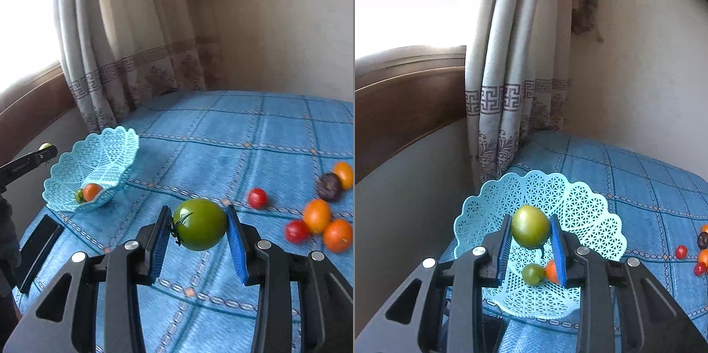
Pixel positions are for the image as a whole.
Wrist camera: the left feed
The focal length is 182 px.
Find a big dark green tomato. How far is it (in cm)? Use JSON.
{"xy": [200, 224], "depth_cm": 9.9}
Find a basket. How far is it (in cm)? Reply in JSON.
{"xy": [105, 152], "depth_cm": 36.1}
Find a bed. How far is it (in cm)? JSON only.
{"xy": [258, 134], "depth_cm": 33.7}
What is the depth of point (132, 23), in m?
0.444
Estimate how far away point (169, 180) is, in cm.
29.0
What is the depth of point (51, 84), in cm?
33.4
